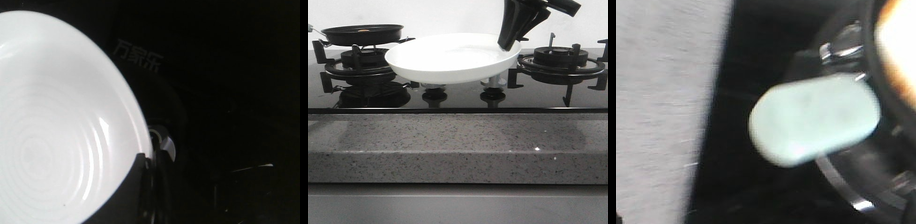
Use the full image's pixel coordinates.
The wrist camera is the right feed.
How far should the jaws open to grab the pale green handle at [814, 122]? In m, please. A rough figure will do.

0.04m

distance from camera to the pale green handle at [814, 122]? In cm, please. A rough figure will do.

19cm

